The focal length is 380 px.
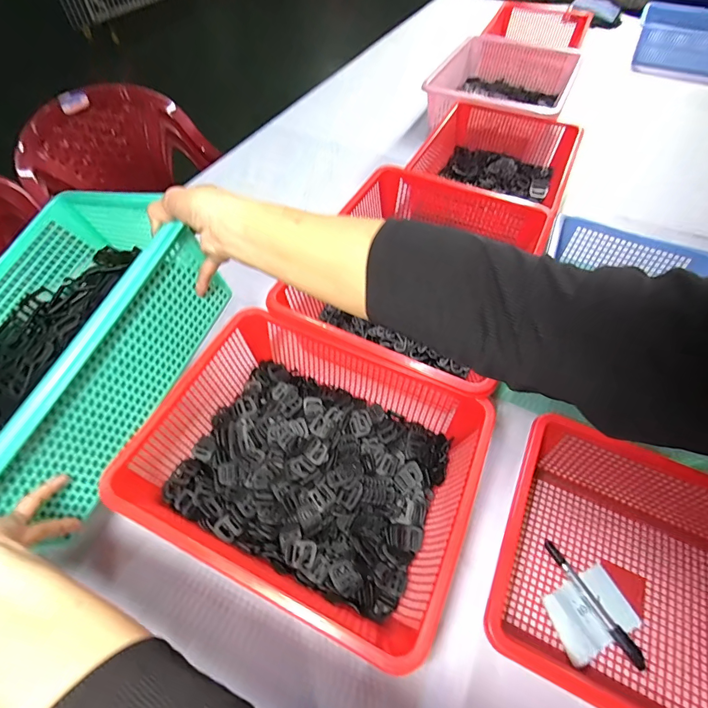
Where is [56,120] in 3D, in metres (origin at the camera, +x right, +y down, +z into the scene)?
(-0.756, -0.592, 0.977)

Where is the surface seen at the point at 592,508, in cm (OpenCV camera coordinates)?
(29.6, 19.2, 47.7)

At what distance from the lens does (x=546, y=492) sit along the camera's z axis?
0.487 m

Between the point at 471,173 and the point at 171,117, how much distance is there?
923 millimetres

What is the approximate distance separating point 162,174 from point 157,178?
22mm

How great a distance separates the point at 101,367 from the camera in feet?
1.394

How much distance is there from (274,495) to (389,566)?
15.3cm

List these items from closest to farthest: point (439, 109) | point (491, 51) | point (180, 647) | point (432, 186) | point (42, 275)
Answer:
1. point (180, 647)
2. point (42, 275)
3. point (432, 186)
4. point (439, 109)
5. point (491, 51)

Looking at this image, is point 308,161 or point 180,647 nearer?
point 180,647

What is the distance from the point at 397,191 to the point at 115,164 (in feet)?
2.885

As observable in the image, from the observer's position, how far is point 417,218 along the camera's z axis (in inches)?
30.66

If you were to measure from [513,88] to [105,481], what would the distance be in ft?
4.713

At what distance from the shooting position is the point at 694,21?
4.318ft

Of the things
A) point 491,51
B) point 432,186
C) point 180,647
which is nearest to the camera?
point 180,647

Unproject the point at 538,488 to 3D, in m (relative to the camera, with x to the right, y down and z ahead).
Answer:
(0.236, 0.171, 0.490)

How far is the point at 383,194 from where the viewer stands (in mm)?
740

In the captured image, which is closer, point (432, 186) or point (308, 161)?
point (432, 186)

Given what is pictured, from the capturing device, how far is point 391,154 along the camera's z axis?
1012 millimetres

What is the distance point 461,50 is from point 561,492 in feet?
4.139

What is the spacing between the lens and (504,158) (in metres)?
0.879

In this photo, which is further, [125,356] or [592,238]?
[592,238]

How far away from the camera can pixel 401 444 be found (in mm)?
498

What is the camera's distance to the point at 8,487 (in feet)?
1.249
